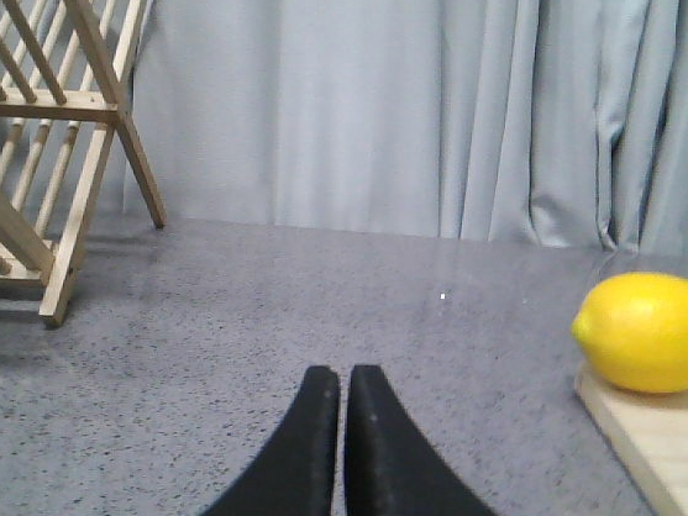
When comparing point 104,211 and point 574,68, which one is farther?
point 104,211

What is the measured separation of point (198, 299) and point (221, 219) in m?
0.257

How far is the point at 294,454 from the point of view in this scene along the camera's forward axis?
0.083m

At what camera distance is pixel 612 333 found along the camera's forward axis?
330 mm

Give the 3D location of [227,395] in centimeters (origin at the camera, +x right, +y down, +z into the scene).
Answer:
(-6.7, 7.9, 35.4)

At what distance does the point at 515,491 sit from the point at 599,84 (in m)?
0.507

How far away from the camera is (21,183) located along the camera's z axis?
0.469 metres

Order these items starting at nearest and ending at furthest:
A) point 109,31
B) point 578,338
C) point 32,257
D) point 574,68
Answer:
point 578,338 < point 32,257 < point 109,31 < point 574,68

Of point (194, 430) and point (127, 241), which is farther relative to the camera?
point (127, 241)

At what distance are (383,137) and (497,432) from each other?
430mm

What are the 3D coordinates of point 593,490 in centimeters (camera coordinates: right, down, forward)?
(11.9, 11.1, 29.7)

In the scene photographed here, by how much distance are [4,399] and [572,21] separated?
0.614 meters

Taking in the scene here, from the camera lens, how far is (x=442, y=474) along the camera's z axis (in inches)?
3.16

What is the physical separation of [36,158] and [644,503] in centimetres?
46.9

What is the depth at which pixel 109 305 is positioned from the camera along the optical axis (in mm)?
467

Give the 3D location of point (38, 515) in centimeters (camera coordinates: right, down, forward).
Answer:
(-12.4, 10.5, 25.5)

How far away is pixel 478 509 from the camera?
7.3 cm

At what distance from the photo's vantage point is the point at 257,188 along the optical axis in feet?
2.378

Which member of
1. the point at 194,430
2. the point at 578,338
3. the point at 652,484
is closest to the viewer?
the point at 652,484

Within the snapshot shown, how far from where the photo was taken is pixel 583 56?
2.109 feet

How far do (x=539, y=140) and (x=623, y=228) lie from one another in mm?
144

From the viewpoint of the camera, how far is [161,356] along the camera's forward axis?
39.5 centimetres

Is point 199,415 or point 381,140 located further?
point 381,140
